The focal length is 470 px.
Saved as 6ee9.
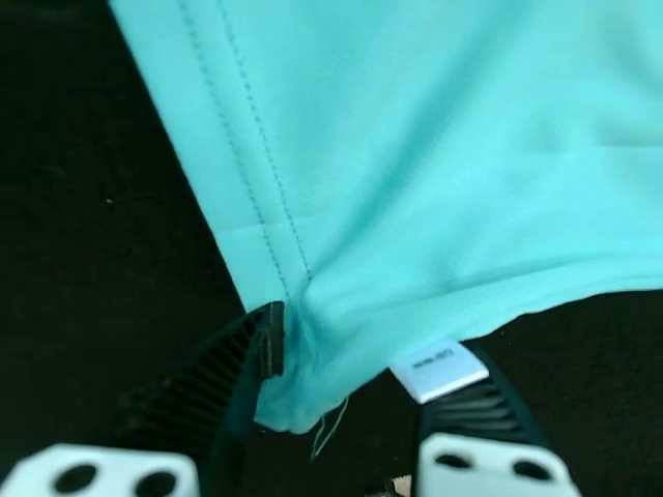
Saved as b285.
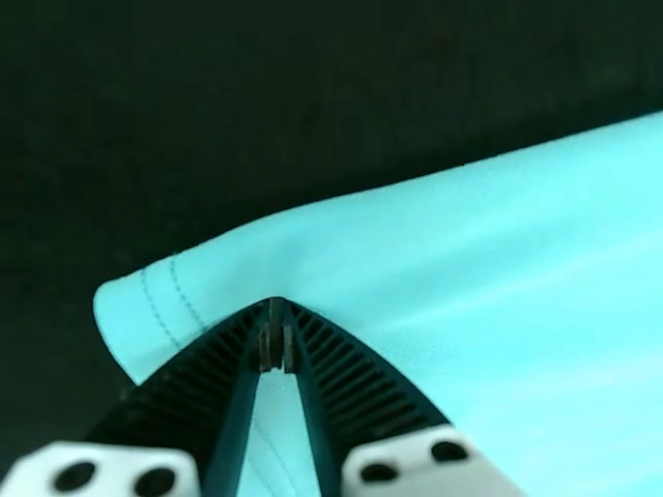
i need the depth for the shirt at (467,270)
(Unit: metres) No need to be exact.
Approx. 0.13 m
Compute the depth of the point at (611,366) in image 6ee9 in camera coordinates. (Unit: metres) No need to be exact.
Approx. 0.17 m
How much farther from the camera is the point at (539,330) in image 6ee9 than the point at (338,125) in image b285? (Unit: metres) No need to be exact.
0.04 m
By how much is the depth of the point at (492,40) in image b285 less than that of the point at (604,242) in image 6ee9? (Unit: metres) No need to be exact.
0.02 m
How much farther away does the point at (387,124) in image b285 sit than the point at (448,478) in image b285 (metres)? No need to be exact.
Approx. 0.05 m
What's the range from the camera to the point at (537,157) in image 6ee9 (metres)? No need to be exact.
Approx. 0.12 m
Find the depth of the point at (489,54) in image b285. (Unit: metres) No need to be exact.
Approx. 0.11 m
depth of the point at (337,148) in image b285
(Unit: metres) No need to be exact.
Approx. 0.12 m
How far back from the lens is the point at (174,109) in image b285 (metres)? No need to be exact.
Approx. 0.12 m
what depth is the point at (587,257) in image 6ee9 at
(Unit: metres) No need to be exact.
Approx. 0.14 m
